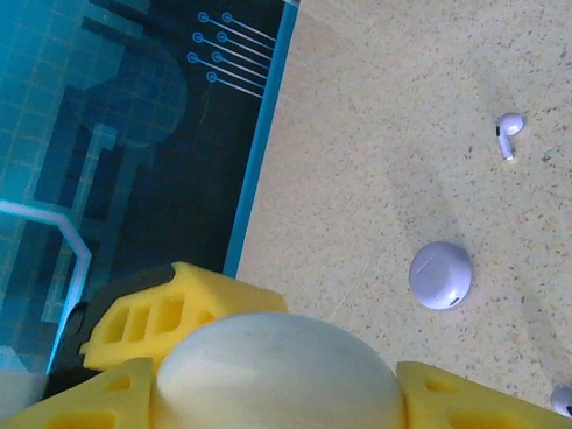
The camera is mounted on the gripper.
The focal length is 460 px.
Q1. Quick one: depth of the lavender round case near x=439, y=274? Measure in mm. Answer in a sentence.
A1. The distance between the lens and the lavender round case near x=439, y=274 is 324 mm.

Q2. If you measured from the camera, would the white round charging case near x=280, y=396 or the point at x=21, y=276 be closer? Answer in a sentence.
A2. Comparing how far the white round charging case near x=280, y=396 and the point at x=21, y=276 are from the camera, the nearer is the white round charging case near x=280, y=396.

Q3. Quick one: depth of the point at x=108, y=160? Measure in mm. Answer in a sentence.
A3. By my estimate, the point at x=108, y=160 is 685 mm from the camera.

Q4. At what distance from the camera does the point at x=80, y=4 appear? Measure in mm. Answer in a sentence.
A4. From the viewpoint of this photo, the point at x=80, y=4 is 671 mm away.

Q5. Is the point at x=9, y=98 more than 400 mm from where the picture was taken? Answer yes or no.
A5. yes

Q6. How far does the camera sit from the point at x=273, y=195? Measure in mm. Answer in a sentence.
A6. Looking through the camera, the point at x=273, y=195 is about 645 mm away.

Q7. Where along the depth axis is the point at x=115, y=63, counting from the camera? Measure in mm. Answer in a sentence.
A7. The point at x=115, y=63 lies at roughly 694 mm from the camera.

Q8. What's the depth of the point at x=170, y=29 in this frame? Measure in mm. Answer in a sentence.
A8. Relative to the camera, the point at x=170, y=29 sits at a depth of 737 mm.

